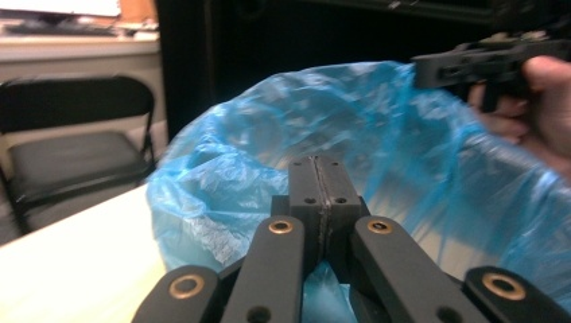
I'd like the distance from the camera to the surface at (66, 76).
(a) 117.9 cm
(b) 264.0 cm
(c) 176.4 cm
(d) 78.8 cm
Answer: (d) 78.8 cm
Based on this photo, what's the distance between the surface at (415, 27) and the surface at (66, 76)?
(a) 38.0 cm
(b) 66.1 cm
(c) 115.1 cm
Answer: (c) 115.1 cm
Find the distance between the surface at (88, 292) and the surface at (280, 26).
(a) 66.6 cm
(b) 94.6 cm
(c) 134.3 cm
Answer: (c) 134.3 cm
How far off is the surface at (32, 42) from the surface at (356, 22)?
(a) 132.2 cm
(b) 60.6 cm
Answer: (a) 132.2 cm
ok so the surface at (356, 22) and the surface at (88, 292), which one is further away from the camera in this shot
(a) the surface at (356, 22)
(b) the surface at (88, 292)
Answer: (a) the surface at (356, 22)
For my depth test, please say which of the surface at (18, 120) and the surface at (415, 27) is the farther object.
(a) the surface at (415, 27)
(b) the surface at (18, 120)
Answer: (a) the surface at (415, 27)
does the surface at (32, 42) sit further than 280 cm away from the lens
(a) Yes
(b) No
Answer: (b) No
